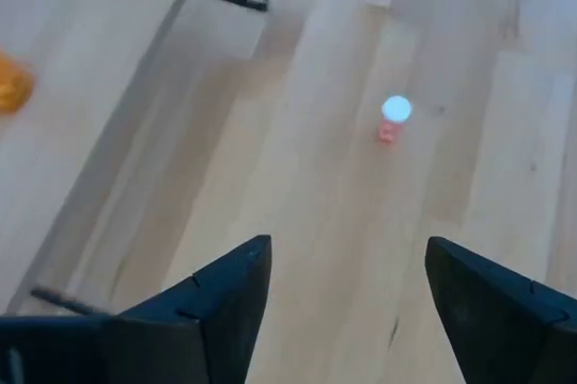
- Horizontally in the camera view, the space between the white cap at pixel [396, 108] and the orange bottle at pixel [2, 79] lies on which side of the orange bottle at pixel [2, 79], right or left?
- Right.
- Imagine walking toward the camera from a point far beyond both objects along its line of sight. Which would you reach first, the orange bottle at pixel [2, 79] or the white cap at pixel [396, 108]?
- The white cap.
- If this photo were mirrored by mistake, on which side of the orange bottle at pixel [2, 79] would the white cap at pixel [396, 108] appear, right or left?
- Left.
